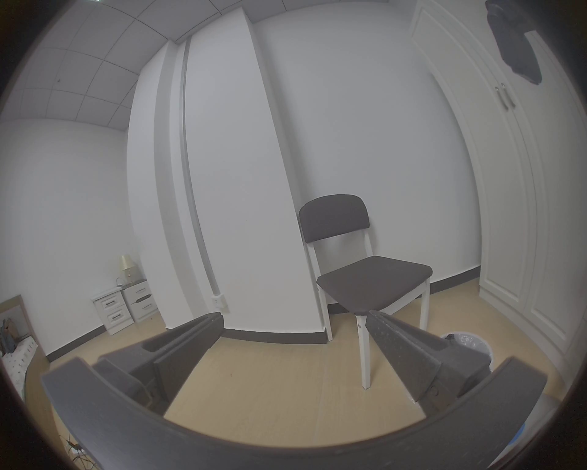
Question: If I'm looking through this camera, how far away is the spot at pixel x=212, y=184?
Answer: approximately 828 millimeters

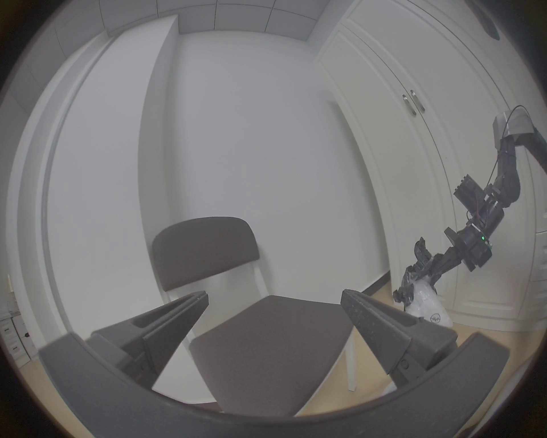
Question: If I'm looking through this camera, how far away is the spot at pixel x=180, y=202?
Answer: approximately 644 millimeters

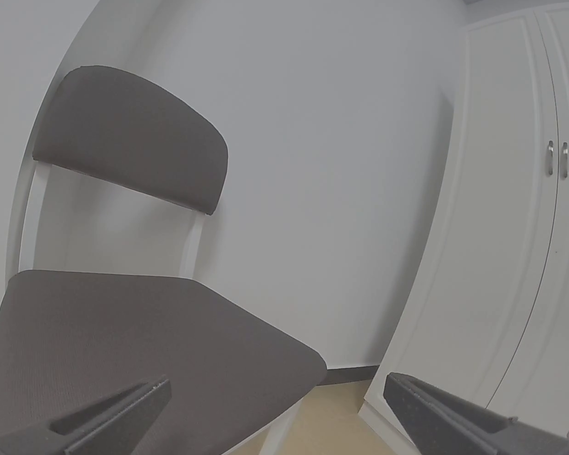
Question: If I'm looking through this camera, how far away is the spot at pixel x=119, y=216?
Answer: approximately 538 millimeters

